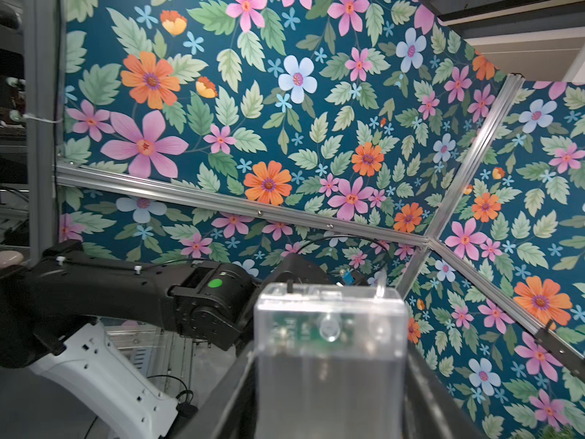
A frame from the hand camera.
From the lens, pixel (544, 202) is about 56.8 cm away.
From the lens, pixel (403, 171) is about 71.8 cm away.
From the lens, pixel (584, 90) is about 51.5 cm away.
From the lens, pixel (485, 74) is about 63.7 cm away.
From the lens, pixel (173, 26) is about 44.4 cm away.
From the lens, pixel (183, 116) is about 50.8 cm away.
